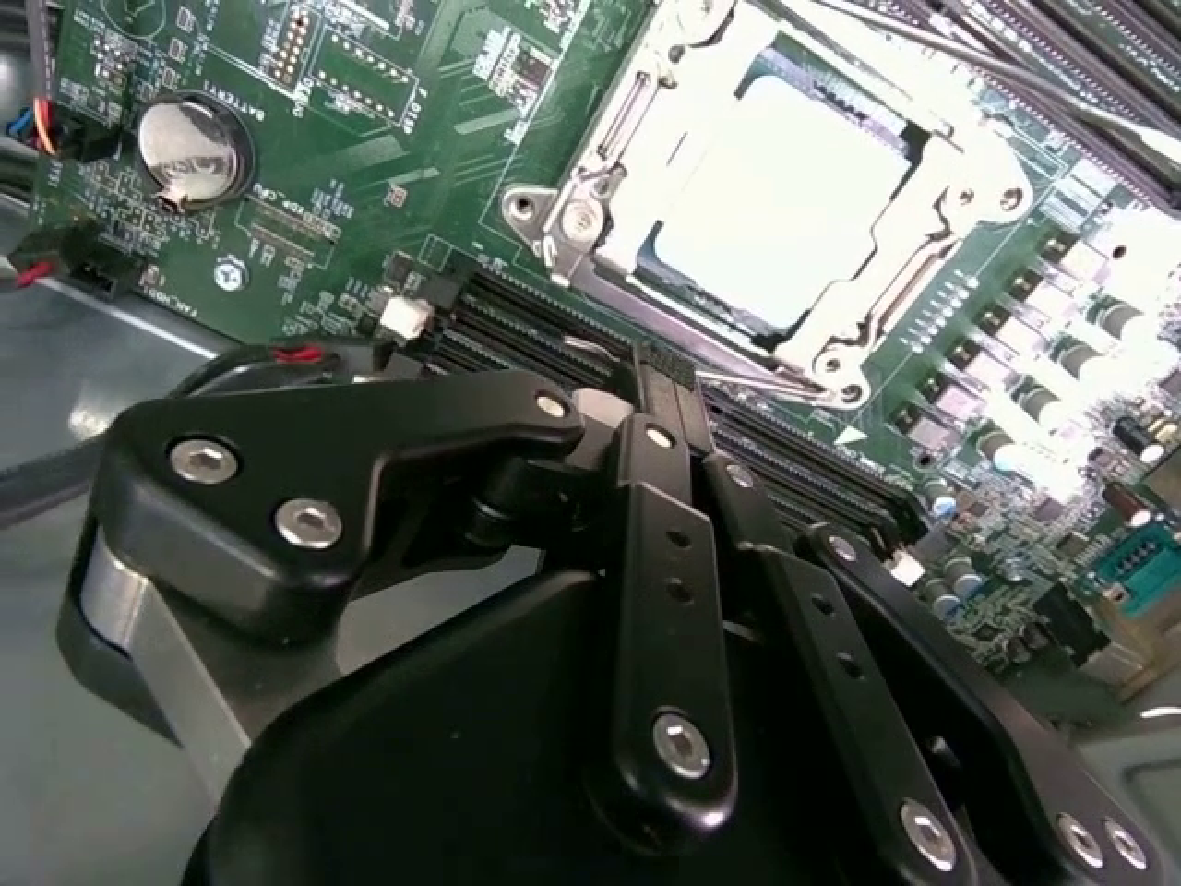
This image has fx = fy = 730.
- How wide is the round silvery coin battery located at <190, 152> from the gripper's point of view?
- roughly 0.023m
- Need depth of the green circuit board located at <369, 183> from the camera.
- roughly 0.160m
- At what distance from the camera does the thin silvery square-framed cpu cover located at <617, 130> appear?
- roughly 0.148m
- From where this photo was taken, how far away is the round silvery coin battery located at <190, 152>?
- roughly 0.150m
